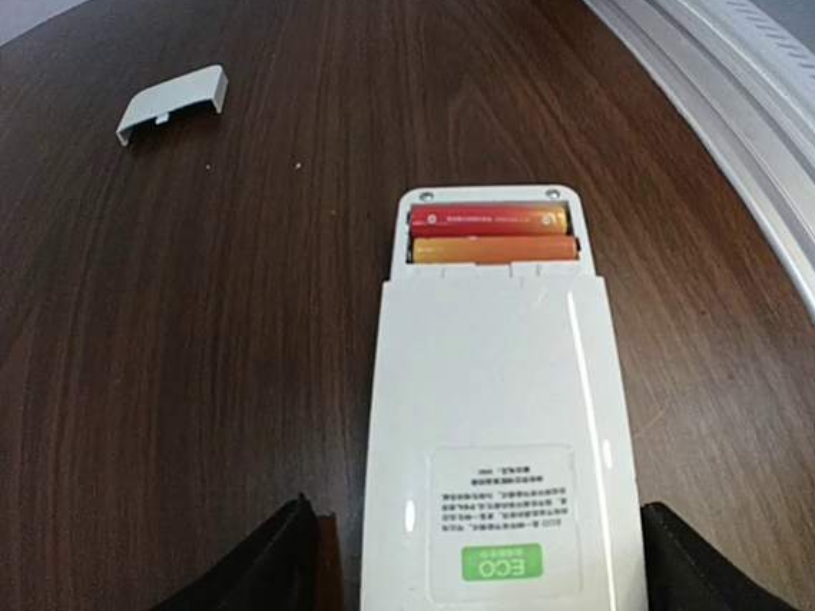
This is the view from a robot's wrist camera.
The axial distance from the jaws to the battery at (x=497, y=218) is 6 cm.
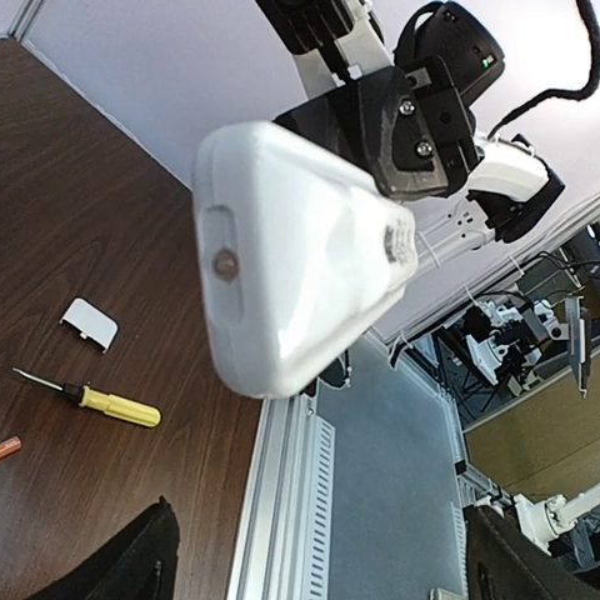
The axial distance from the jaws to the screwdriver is 21 cm.
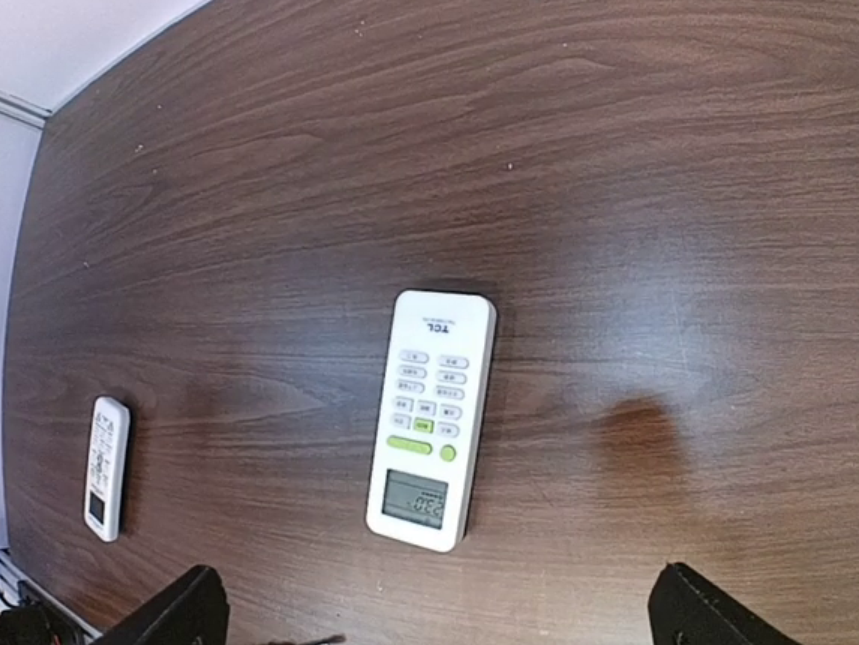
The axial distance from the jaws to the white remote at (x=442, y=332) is 18 cm.
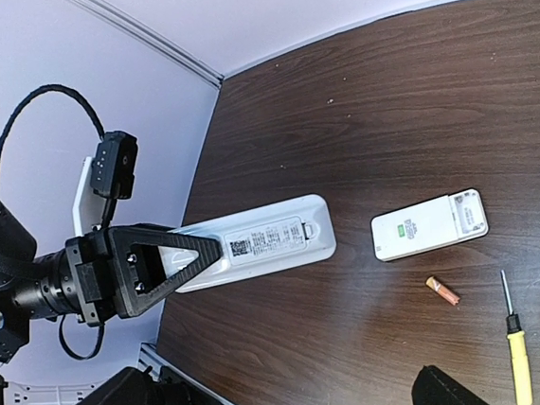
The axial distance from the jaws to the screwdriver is 11 cm.
